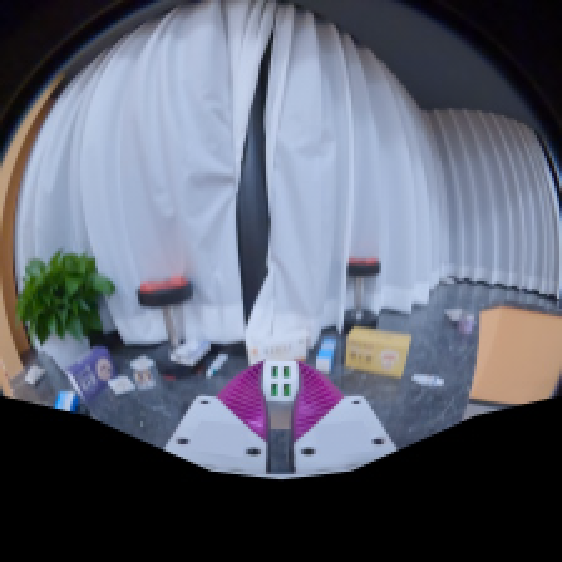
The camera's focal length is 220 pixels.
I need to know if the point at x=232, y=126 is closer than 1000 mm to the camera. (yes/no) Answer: Yes.
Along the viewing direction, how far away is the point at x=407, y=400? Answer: 387 mm.
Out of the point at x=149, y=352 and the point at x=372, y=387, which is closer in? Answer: The point at x=372, y=387.
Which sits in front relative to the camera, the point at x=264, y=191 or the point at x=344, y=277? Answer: The point at x=264, y=191.
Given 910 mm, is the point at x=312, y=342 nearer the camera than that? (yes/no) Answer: Yes.
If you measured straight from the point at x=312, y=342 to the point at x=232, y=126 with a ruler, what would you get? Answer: 687 mm.
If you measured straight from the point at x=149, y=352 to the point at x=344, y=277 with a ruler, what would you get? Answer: 739 mm.
